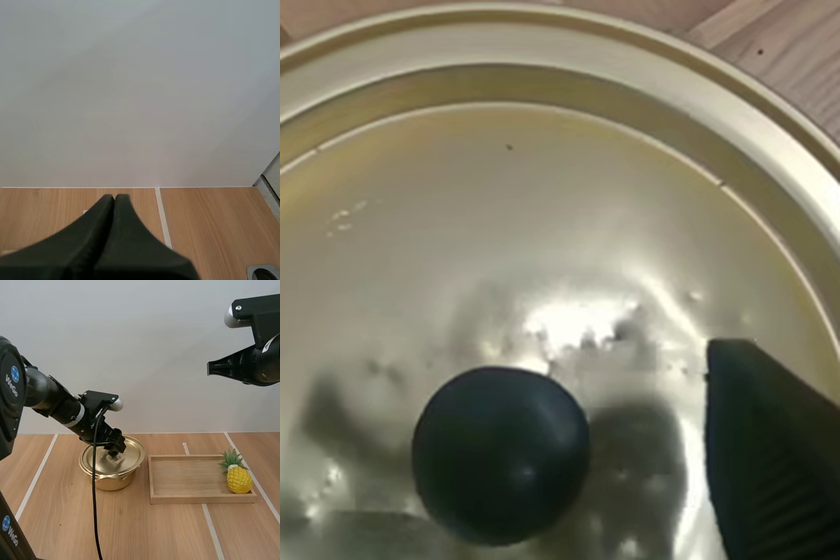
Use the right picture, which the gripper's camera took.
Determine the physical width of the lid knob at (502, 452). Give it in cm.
2.6
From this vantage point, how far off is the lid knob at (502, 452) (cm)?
11.3
